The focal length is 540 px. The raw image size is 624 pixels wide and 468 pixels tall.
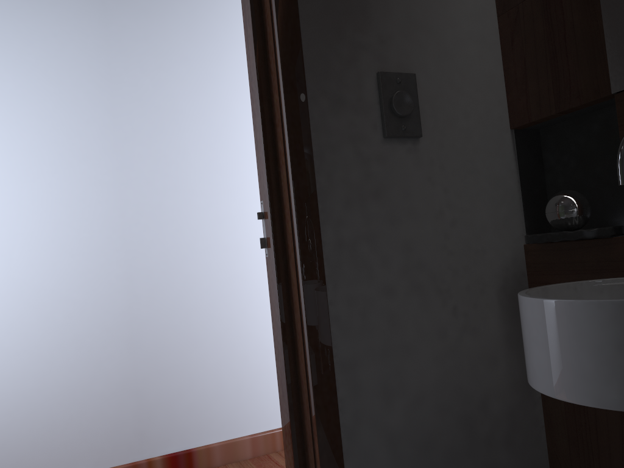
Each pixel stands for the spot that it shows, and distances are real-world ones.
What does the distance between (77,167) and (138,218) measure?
354 mm

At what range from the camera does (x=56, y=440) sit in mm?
2386

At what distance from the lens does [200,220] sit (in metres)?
2.72

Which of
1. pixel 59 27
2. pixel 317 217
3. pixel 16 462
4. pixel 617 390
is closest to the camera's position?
pixel 617 390

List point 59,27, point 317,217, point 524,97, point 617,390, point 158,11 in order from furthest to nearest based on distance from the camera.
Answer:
point 158,11 > point 59,27 > point 524,97 > point 317,217 > point 617,390

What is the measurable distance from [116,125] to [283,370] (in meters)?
1.80

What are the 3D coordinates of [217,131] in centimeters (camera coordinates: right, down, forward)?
(-49, -53, 279)

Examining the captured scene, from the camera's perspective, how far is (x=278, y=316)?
1.26 m

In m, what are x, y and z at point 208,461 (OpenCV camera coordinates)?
(-0.50, 1.10, 2.62)

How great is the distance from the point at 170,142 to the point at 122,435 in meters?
1.41

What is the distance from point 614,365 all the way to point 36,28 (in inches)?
105

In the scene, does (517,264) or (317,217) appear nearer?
(317,217)

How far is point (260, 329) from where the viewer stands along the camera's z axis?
2801 millimetres

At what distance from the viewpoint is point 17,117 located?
242cm

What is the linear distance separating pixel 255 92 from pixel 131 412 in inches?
72.0

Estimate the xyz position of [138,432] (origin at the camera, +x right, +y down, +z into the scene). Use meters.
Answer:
(-0.81, 0.93, 2.52)

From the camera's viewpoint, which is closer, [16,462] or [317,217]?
[317,217]

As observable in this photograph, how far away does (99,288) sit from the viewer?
2.50 meters

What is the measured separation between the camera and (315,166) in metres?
1.24

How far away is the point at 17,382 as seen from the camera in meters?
2.34

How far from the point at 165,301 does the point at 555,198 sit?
1.89 metres

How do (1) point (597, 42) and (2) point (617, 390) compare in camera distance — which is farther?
(1) point (597, 42)

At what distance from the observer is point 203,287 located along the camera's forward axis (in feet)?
8.86
